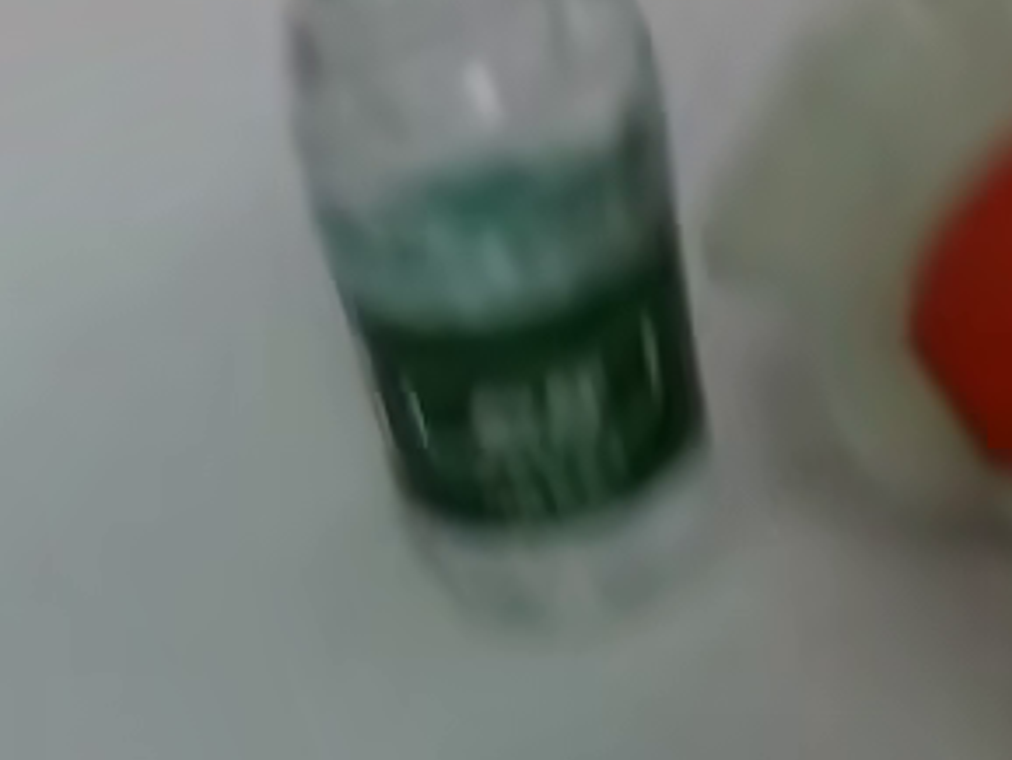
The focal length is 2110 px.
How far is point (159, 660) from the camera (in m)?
0.429
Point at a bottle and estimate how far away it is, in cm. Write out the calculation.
Location: (506, 271)
Edges: (317, 219), (671, 172)
Size in pixels = √((671 - 317)² + (219 - 172)²) = 357 px
Actual size ≈ 5.7 cm
Distance = focal length × actual size / size in pixels = 2110 × 5.7 / 357 = 33.7 cm
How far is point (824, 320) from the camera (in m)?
0.379
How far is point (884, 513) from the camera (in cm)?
40.4
